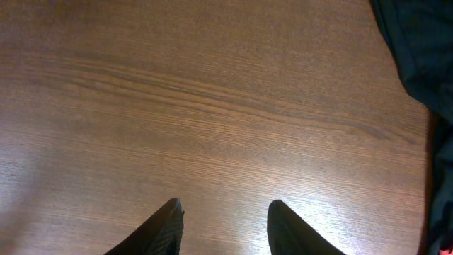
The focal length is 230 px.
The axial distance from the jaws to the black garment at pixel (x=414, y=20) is 263 millimeters.
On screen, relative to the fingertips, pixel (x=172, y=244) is lower.
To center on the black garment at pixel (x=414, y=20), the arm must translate right.
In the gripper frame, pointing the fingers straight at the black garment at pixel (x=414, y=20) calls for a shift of 250 millimeters right and 74 millimeters up.
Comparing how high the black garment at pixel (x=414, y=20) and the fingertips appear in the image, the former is higher.
